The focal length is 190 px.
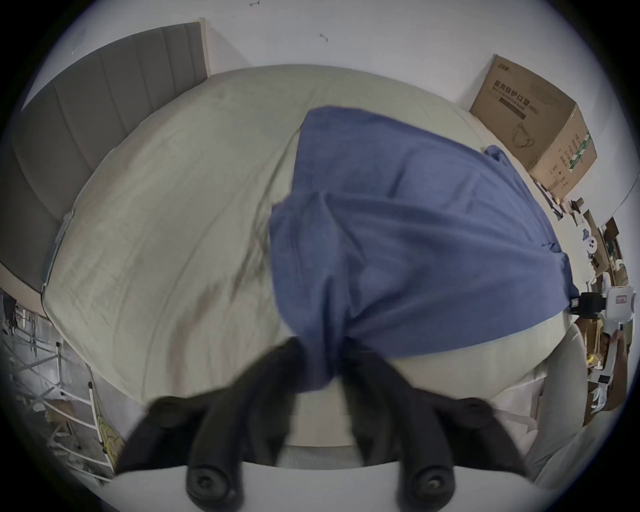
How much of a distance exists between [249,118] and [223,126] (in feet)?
0.150

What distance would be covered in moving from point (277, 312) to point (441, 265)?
0.143 meters

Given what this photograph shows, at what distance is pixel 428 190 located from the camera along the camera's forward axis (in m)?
0.195

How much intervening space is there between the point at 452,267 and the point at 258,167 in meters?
0.223

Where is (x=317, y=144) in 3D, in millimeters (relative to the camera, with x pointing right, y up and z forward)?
(-3, 147, 221)

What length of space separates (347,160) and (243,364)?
0.232 m

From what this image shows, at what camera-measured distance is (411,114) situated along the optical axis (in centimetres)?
34.2

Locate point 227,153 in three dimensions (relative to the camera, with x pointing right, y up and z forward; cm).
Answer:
(-12.0, 13.4, 20.2)

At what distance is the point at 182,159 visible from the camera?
0.196m

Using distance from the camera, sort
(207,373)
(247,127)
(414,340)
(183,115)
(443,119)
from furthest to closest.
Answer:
(443,119) → (183,115) → (247,127) → (414,340) → (207,373)

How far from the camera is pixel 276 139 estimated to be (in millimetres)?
221

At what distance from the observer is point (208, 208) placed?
0.160 metres

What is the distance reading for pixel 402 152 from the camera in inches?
9.11

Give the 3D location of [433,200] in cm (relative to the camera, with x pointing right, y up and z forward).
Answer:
(13.0, 6.4, 18.6)

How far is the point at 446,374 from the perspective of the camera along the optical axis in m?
0.125

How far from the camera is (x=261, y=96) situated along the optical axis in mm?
314

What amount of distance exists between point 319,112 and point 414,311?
34.1 cm

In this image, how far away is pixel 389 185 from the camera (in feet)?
0.603

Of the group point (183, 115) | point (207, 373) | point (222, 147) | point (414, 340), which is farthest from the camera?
point (183, 115)

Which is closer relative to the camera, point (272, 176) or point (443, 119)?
point (272, 176)

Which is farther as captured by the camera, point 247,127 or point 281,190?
point 247,127

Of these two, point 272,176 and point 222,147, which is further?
point 222,147

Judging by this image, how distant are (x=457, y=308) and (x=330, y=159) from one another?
207mm
